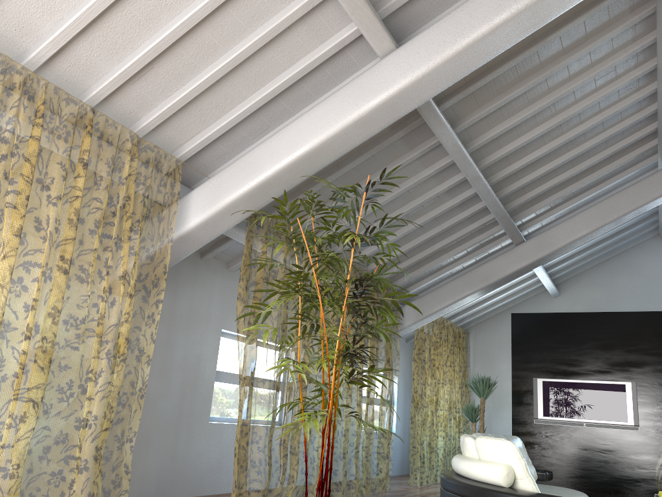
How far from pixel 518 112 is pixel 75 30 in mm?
3913

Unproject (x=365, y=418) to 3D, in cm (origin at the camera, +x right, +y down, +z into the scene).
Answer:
(67, 327, 1103)

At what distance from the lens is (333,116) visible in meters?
3.96

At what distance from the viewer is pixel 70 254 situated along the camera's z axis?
47.9 feet

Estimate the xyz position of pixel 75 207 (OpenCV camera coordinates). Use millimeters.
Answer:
(-6749, -1086, 15172)

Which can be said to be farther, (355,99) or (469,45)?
(355,99)

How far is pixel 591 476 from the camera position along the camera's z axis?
7743 millimetres

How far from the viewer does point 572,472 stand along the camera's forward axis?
7867 mm

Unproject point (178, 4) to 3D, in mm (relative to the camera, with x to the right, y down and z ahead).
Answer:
(-903, -1442, 3388)

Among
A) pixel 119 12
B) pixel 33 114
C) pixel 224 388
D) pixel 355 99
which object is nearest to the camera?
pixel 119 12

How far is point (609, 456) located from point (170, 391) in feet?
19.5

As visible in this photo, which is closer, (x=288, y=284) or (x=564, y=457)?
(x=288, y=284)

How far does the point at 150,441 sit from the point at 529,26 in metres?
4.42

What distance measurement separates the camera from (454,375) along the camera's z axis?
21385 millimetres

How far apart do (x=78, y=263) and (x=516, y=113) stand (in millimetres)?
6813

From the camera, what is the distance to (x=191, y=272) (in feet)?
18.4

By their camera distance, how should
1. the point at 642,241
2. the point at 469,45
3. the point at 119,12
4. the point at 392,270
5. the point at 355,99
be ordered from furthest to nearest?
the point at 642,241 → the point at 392,270 → the point at 355,99 → the point at 469,45 → the point at 119,12

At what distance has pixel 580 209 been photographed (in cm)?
787

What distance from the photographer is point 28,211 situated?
9011mm

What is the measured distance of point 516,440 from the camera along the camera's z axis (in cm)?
539

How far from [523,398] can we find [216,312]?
4.99 metres

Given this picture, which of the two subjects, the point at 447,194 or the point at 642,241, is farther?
the point at 642,241

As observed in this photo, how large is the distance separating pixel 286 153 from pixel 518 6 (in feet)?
5.78
